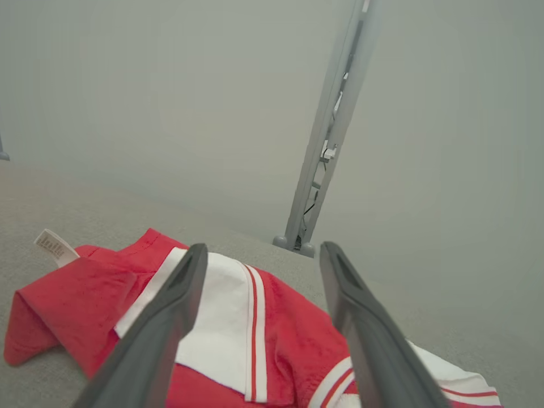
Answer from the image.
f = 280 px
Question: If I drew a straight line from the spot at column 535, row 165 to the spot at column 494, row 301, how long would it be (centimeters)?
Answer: around 31.6 centimetres

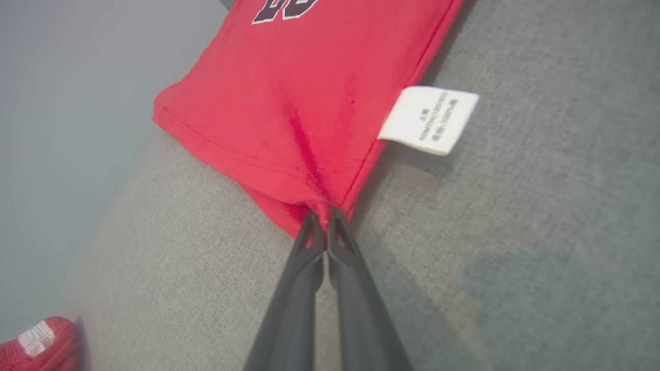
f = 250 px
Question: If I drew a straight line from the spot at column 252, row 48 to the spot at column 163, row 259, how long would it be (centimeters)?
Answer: around 18.0 centimetres

